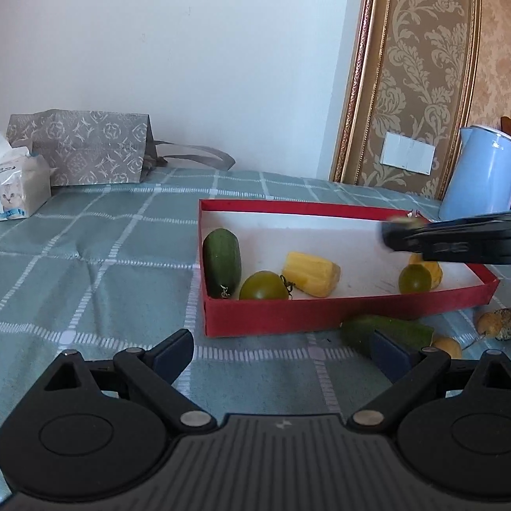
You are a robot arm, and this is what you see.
1. How long is the yellow fruit at 315,275 from one end to the other? (Unit: cm) Answer in JSON.
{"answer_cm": 4.9}
2. Hey, how wide's the yellow fruit at 315,275? (Unit: cm) Answer in JSON.
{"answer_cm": 3.2}
3. At what distance from the camera does the green tomato at 265,284 appear? (Unit: cm) Answer in JSON.
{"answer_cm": 20.6}
4. Depth-wise, which is further back, the red case or the yellow fruit at 315,275? Answer in JSON.
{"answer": "yellow fruit"}
